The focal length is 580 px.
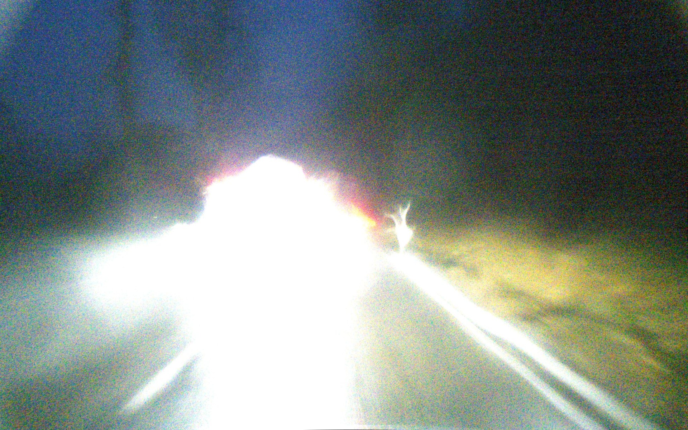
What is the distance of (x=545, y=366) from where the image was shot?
598cm

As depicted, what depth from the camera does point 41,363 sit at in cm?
570

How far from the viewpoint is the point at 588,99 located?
22.5 meters

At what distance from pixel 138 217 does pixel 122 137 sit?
347cm

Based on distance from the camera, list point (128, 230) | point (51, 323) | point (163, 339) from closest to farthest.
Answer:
point (163, 339) → point (51, 323) → point (128, 230)

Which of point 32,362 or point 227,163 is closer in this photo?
point 32,362

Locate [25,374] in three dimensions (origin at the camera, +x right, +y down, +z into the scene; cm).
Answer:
(-302, 145, 540)

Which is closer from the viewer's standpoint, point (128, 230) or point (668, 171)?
point (668, 171)

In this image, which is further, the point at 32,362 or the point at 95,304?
the point at 95,304

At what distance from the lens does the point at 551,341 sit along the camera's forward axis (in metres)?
6.40

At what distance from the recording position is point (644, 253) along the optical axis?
29.5ft

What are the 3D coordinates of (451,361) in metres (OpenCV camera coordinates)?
(1.09, 1.52, 6.16)

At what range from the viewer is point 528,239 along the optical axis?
1448 cm

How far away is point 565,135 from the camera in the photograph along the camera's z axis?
2118 cm

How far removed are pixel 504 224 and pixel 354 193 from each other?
10.00 metres

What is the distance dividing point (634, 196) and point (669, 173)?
0.72m

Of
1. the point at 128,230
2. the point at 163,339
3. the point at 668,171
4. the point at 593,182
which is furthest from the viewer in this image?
the point at 128,230

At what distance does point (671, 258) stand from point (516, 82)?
2732 centimetres

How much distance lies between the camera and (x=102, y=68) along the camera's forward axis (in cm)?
2308

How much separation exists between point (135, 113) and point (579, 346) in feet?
78.5

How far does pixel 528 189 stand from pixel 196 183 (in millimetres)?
29732

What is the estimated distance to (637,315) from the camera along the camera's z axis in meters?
7.12

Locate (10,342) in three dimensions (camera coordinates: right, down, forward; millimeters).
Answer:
(-3891, 1434, 6648)
